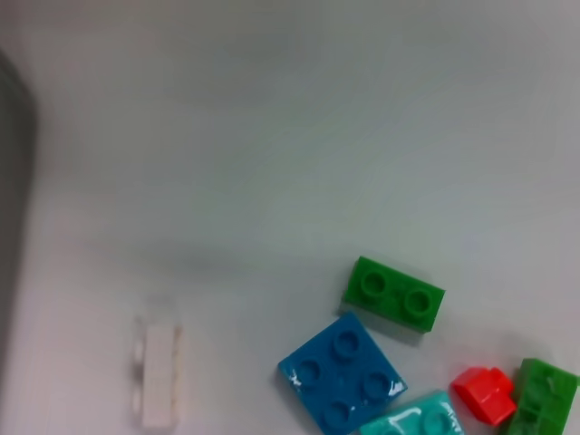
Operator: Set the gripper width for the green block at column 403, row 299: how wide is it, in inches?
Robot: 0.6 in
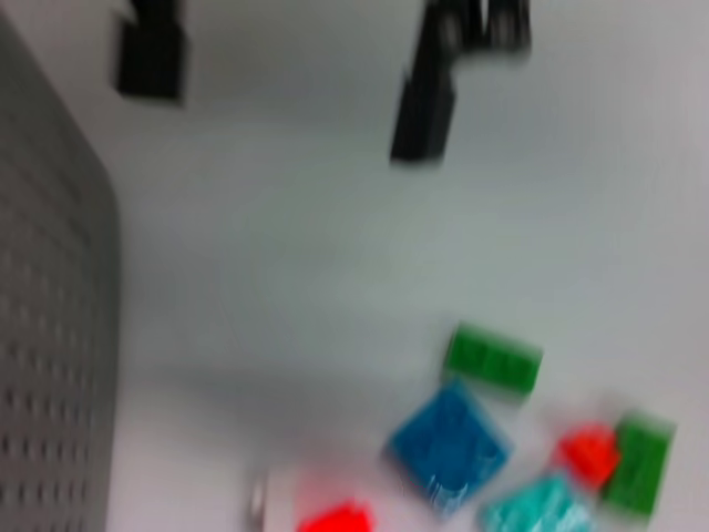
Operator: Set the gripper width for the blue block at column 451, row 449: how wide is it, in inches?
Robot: 1.4 in
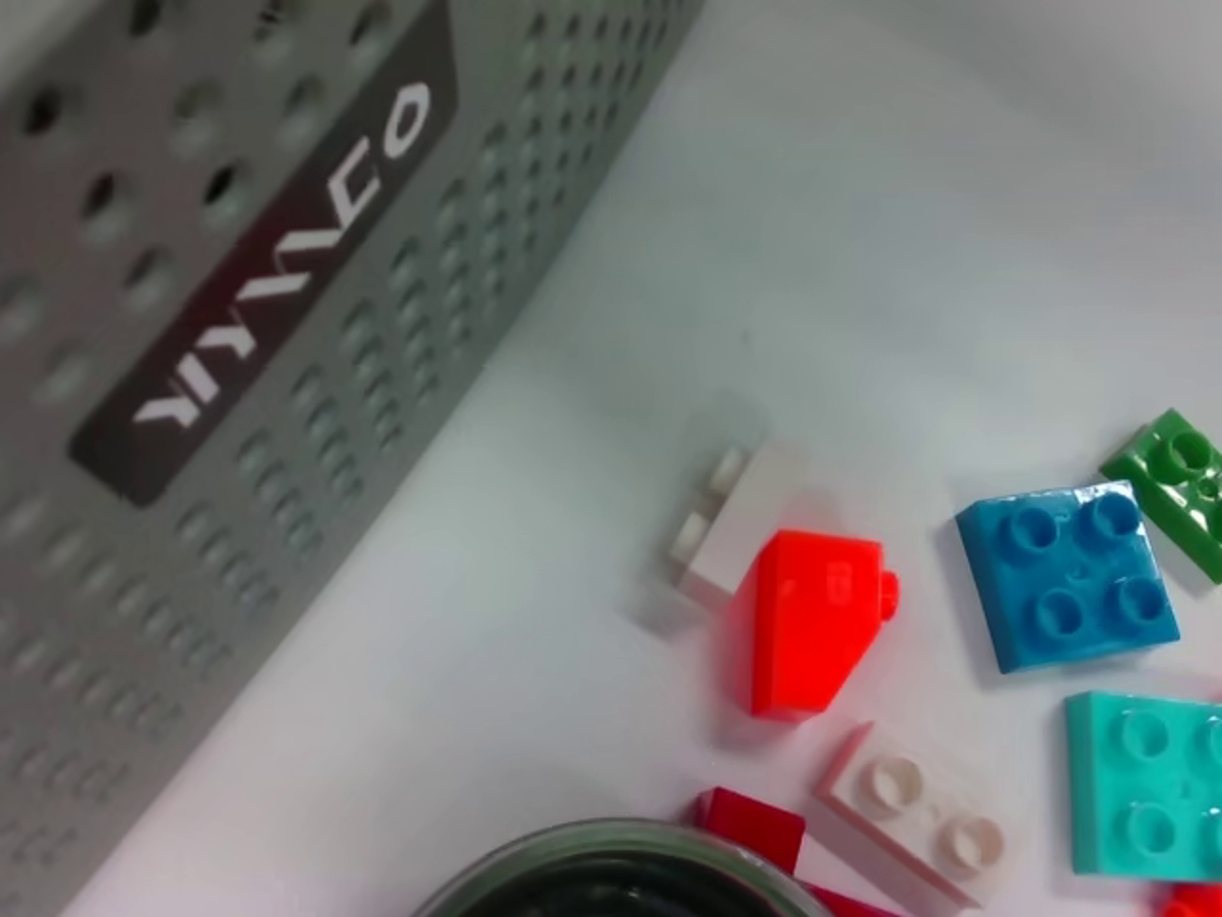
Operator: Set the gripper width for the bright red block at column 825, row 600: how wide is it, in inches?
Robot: 0.8 in
